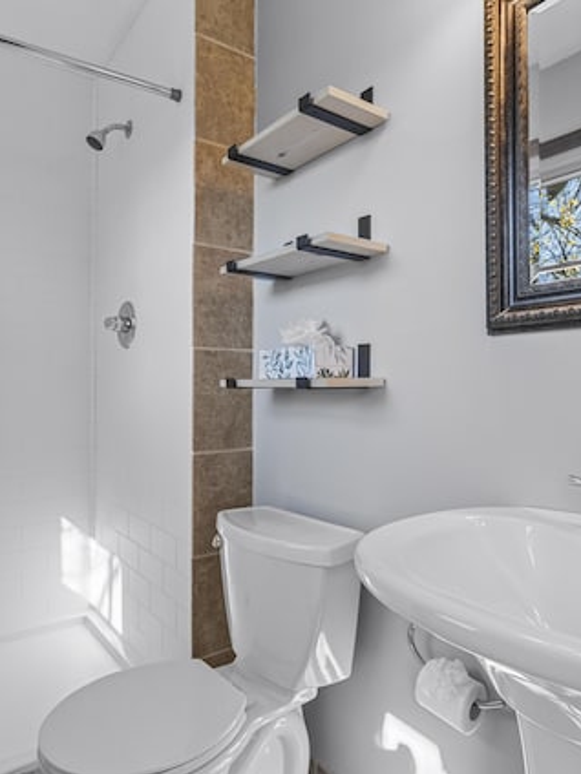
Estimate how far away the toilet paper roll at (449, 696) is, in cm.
99.1
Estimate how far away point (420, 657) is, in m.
1.097
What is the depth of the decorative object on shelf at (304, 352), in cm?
139.6
